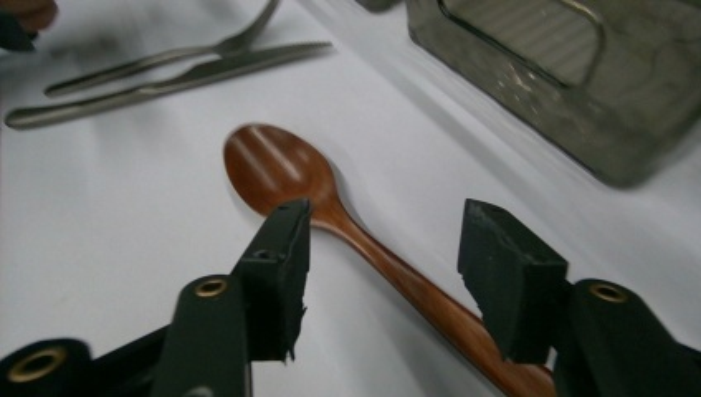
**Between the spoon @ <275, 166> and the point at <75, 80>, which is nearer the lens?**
spoon @ <275, 166>

